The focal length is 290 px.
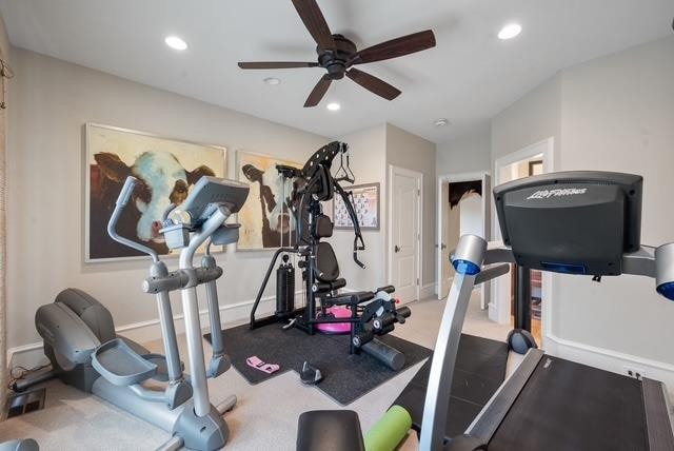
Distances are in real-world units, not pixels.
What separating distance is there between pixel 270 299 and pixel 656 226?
13.1 ft

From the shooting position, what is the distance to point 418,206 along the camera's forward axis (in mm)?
4730

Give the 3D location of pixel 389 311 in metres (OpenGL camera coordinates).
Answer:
(0.46, -0.75, -2.51)

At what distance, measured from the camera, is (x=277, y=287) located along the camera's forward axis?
3.51 metres

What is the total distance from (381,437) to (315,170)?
2.58 metres

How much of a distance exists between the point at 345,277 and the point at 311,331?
5.05ft

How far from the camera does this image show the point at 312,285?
3107 millimetres

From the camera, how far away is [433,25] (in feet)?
6.86

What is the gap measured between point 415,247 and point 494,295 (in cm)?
132

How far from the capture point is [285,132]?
4227 mm

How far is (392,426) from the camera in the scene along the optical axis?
131 cm

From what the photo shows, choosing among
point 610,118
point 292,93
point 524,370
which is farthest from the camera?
point 292,93

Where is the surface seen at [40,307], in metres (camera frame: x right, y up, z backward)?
(-2.37, -0.65, -2.29)

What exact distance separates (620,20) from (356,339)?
3.14 m

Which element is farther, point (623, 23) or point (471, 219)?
point (471, 219)

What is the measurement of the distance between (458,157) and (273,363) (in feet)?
13.6

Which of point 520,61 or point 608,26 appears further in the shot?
point 520,61

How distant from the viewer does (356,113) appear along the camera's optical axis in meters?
3.76

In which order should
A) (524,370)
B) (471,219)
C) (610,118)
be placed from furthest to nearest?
(471,219) → (610,118) → (524,370)

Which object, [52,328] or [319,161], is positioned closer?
[52,328]

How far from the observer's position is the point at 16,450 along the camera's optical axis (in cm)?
120

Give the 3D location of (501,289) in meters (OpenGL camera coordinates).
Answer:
(2.10, -0.81, -3.66)

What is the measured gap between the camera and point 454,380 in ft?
7.14
